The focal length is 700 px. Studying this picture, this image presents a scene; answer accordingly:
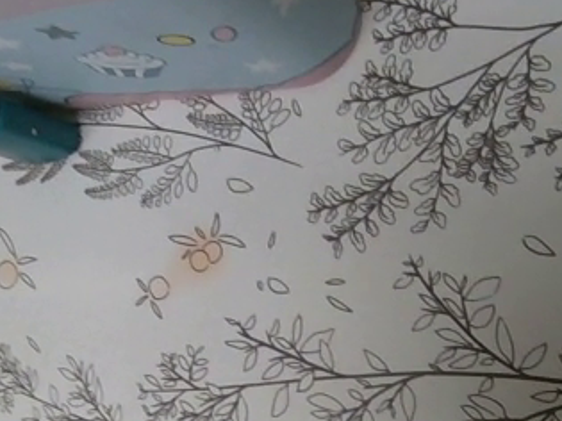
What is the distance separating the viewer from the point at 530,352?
4.81 inches

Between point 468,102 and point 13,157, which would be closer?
point 468,102

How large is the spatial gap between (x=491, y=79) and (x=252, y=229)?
0.05 metres

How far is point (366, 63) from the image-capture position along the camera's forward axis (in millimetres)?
143

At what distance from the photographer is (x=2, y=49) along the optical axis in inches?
4.98

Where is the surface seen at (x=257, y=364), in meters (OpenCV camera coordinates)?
(-0.005, 0.033, 0.145)

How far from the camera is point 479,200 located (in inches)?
5.10

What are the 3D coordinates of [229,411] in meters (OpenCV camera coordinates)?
(-0.011, 0.044, 0.147)

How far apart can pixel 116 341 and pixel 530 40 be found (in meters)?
0.11

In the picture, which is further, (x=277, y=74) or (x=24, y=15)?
(x=277, y=74)

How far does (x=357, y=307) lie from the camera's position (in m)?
0.14

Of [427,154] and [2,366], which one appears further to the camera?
[2,366]

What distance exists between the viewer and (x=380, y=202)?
0.14 metres

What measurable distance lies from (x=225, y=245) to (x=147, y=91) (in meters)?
0.04

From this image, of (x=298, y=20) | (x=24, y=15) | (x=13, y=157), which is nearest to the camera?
(x=24, y=15)

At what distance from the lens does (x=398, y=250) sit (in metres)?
0.14

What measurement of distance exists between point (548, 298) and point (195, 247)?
7.3cm

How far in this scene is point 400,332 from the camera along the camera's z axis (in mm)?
133

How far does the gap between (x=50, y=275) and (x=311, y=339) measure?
0.07m

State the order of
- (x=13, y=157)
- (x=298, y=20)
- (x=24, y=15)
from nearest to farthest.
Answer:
(x=24, y=15)
(x=298, y=20)
(x=13, y=157)

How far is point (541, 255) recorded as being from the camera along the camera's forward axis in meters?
0.12

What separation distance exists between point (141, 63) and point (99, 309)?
0.212 feet

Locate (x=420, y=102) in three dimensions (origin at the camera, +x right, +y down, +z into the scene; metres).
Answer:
(0.026, -0.020, 0.137)
